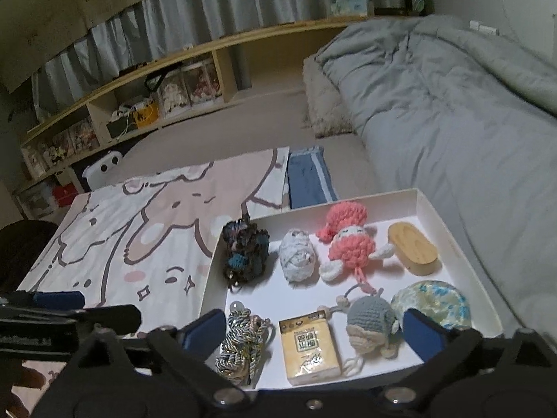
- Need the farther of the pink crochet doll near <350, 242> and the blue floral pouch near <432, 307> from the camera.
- The pink crochet doll is the farther one.
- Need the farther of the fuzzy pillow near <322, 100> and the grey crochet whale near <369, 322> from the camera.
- The fuzzy pillow is the farther one.
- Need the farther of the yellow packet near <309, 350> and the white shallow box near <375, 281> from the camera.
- The white shallow box is the farther one.
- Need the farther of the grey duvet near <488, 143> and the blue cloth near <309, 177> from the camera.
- The blue cloth is the farther one.
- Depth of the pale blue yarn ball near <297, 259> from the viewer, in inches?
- 14.4 in.
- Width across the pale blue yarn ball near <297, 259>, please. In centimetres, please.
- 4.8 cm or so.
